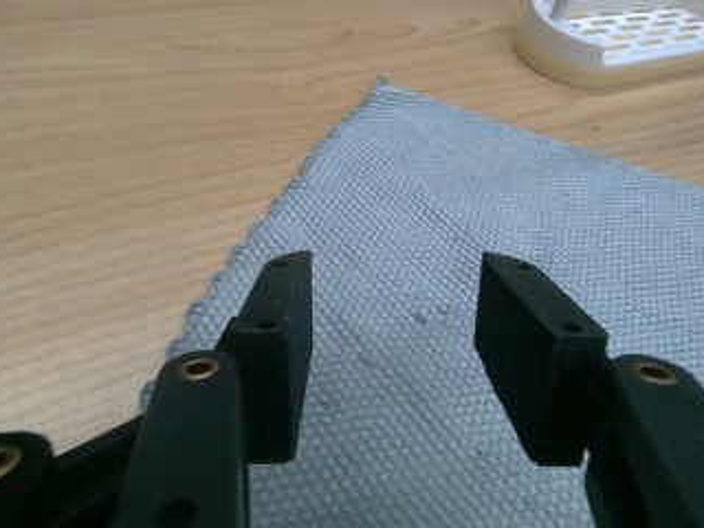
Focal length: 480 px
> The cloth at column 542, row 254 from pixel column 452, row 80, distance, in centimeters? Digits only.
11.9
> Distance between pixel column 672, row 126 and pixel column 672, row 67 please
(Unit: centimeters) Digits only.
5.7
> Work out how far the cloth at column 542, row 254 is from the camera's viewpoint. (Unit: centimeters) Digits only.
19.1
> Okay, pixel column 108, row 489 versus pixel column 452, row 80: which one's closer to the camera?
pixel column 108, row 489
